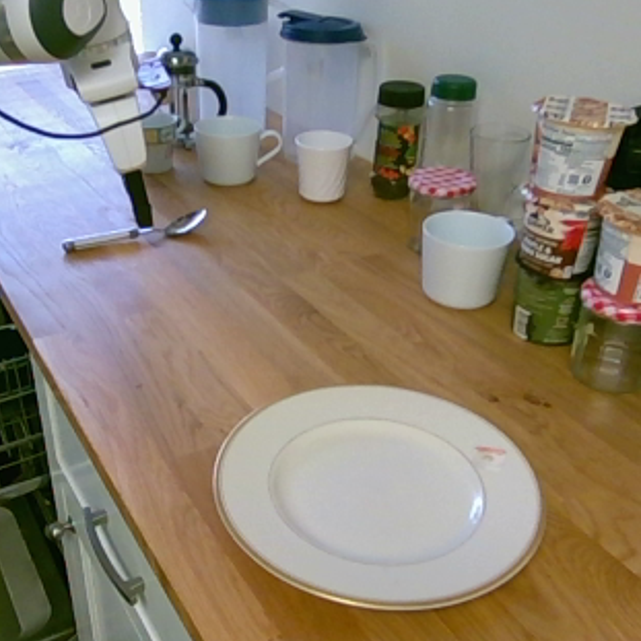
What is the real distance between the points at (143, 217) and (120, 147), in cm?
12.2
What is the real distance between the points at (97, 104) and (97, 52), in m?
0.06
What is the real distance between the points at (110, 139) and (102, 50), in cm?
9.5
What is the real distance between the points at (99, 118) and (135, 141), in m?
0.04
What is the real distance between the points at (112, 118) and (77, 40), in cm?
9.2
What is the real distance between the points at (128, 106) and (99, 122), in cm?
3.5
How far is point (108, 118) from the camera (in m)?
0.83
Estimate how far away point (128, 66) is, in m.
0.83
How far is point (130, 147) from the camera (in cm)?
85.2
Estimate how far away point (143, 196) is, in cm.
93.7
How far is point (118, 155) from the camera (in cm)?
85.4
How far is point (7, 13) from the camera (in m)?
0.74
